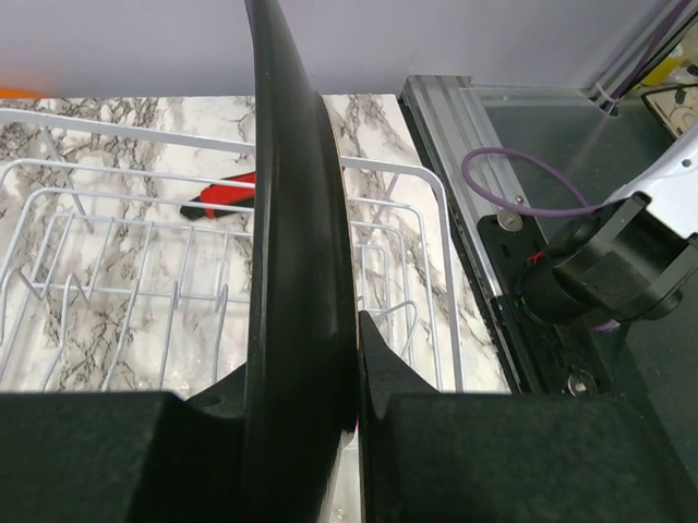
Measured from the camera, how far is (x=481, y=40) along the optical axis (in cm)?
50.5

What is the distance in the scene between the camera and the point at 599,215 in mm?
325

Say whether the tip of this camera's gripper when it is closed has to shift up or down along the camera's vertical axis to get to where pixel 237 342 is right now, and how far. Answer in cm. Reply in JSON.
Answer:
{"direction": "down", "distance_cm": 4.3}

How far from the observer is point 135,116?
41.9 centimetres

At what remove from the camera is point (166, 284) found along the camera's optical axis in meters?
0.35

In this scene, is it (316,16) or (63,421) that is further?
(316,16)

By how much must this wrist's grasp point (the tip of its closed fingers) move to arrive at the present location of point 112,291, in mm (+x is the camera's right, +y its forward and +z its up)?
(-172, 167, 0)

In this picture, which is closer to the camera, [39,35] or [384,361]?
[384,361]

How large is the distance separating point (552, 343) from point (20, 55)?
22.15 inches

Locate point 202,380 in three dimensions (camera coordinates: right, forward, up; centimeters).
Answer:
(-11.5, 32.7, -8.8)

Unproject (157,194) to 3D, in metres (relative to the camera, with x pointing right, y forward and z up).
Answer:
(-0.177, 0.388, 0.066)

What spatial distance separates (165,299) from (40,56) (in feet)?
0.87

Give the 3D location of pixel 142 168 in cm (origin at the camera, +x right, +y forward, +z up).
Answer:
(-19.5, 39.5, 9.2)

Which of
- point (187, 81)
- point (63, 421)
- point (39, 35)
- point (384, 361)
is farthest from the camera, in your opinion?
point (187, 81)

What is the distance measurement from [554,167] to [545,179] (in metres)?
0.03

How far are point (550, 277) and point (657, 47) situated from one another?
37.8 centimetres

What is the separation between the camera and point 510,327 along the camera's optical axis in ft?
1.34

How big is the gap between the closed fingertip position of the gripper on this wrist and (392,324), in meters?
0.24

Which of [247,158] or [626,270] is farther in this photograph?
[247,158]

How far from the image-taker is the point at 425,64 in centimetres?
51.9

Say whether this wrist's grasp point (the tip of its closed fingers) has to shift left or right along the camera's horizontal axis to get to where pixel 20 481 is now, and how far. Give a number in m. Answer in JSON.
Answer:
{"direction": "left", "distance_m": 0.017}

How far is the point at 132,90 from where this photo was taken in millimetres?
447

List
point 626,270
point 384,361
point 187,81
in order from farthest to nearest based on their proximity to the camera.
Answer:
point 187,81 → point 626,270 → point 384,361

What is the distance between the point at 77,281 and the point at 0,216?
0.09 meters

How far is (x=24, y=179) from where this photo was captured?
14.33 inches

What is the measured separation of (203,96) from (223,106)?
4.2 cm

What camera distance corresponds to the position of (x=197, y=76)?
455mm
